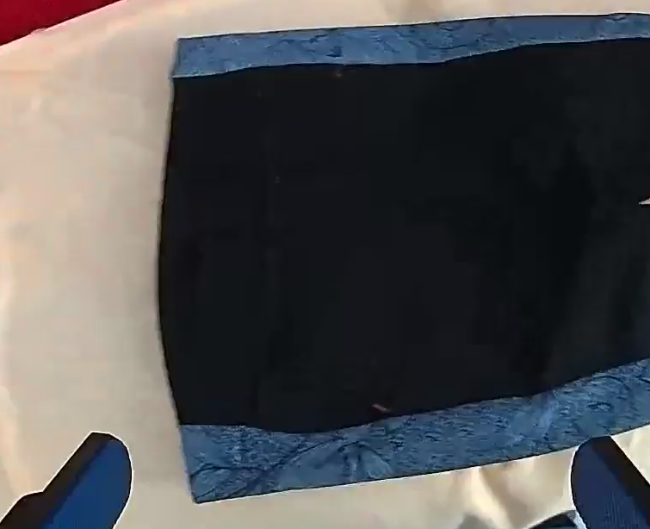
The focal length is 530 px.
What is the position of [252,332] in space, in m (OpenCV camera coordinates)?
(-0.046, 0.043, 0.337)

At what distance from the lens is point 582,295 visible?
1.098ft

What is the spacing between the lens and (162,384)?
0.350 m

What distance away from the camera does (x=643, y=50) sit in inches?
15.82

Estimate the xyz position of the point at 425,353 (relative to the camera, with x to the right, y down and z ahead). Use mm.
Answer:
(65, 57, 337)

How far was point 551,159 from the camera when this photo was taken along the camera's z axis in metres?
0.372

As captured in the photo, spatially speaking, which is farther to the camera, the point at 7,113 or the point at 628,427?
the point at 7,113

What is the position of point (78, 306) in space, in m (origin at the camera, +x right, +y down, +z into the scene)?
(-0.183, 0.030, 0.364)

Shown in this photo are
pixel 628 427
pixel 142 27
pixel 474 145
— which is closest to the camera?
pixel 628 427

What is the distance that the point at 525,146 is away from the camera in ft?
1.243

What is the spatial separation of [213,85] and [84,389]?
0.821 ft

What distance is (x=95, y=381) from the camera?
35.0cm

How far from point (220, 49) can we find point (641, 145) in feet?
1.161

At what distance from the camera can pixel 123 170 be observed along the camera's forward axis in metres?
0.398

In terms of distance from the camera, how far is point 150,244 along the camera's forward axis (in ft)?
1.240

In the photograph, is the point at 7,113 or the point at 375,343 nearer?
the point at 375,343

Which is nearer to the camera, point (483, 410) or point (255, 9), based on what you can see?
point (483, 410)

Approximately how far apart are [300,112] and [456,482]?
0.973 ft

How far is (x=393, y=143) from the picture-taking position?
387mm

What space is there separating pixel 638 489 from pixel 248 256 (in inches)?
11.65

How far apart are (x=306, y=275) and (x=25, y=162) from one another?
0.274 meters

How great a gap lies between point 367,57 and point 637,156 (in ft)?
0.774

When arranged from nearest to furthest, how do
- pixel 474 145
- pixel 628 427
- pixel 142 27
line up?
pixel 628 427, pixel 474 145, pixel 142 27
